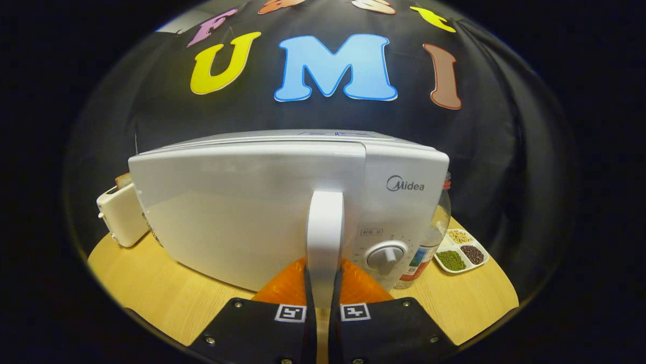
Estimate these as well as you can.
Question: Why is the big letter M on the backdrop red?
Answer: The letter M is actually light blue, not red.

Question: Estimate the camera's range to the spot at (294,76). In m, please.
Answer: around 0.424 metres

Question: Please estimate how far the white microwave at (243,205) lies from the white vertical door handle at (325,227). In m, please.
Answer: around 0.072 metres

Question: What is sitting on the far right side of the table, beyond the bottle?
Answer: A divided white dish of beans or grains

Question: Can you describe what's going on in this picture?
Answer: A two-fingered gripper with orange fingertips is positioned at the handle of a white appliance on a light wooden table. A bottle and a sectioned dish are off to the right, and another pale object stands to the left. Colorful letters decorate the black backdrop behind them.

